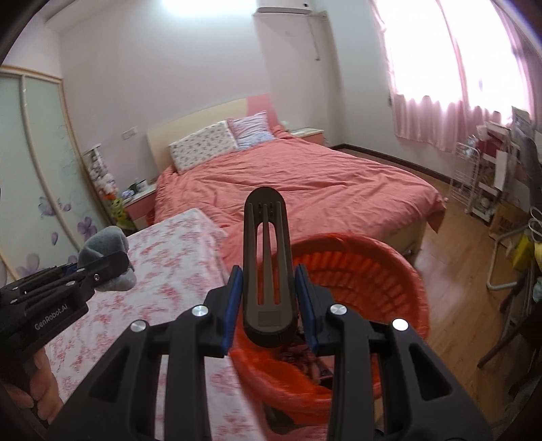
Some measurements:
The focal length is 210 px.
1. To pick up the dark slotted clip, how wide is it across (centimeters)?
2.9
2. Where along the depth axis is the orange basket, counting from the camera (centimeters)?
28.7
